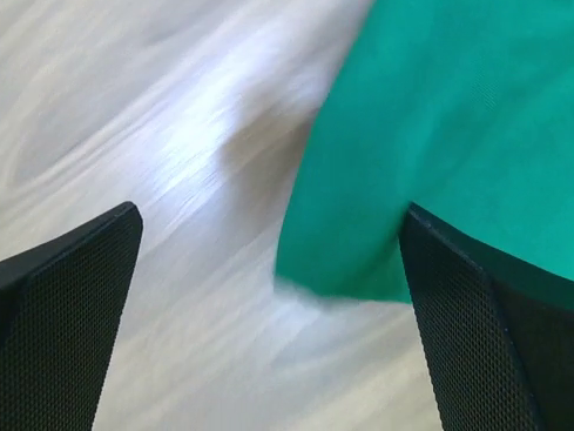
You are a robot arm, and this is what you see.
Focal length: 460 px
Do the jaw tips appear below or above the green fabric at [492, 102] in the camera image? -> Below.
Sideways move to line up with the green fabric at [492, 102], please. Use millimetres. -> 86 mm right.
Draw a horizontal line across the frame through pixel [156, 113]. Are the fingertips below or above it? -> Below.
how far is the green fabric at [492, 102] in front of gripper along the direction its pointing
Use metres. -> 0.047 m.
